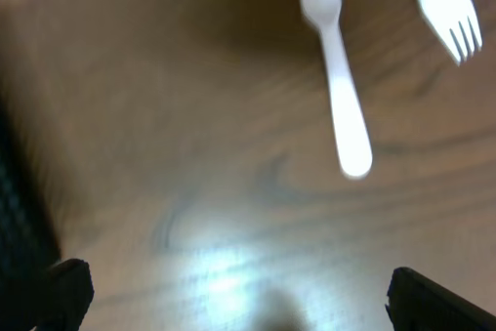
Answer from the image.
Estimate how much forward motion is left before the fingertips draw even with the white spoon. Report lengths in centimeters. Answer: 14.4
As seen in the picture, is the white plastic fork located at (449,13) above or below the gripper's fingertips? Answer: above
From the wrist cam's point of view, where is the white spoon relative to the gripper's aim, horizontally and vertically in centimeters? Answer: right 7.9 / up 0.6
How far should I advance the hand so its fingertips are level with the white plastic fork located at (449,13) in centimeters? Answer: 15.0
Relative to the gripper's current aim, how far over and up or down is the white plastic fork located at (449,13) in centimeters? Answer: right 13.3 / up 8.0
